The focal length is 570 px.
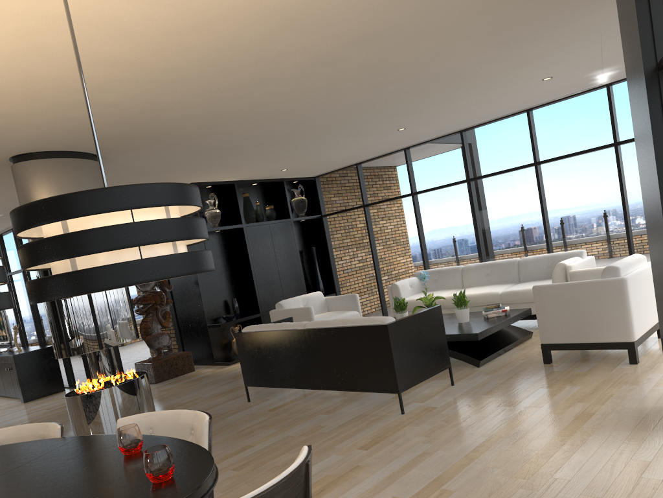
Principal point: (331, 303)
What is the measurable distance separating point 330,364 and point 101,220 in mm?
3684

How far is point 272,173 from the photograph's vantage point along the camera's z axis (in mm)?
8853

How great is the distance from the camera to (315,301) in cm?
825

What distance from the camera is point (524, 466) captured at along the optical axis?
327 cm

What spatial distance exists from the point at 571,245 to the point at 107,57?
6.08m

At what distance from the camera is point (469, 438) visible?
3865 millimetres

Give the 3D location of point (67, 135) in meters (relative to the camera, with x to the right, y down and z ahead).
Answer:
(-2.19, -1.39, 4.74)

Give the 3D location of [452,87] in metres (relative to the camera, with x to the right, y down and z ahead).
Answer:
(1.17, -2.09, 5.52)

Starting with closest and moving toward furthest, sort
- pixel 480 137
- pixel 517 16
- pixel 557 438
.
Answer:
pixel 557 438
pixel 517 16
pixel 480 137

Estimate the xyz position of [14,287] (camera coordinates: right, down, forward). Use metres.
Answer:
(-5.63, -0.29, 10.15)

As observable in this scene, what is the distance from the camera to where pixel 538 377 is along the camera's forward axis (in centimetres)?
497

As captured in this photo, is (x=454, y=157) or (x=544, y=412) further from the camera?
(x=454, y=157)

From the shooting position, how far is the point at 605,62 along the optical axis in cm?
568

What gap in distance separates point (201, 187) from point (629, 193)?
5.84m

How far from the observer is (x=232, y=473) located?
402 cm

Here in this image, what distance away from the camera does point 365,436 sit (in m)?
4.29

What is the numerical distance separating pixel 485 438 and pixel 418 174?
226 inches

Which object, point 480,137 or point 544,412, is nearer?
point 544,412

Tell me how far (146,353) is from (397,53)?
6.33 meters

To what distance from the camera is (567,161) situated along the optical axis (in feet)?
23.8

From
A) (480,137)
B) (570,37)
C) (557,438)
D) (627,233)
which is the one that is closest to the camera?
(557,438)

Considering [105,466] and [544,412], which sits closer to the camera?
[105,466]

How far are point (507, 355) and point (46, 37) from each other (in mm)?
4871
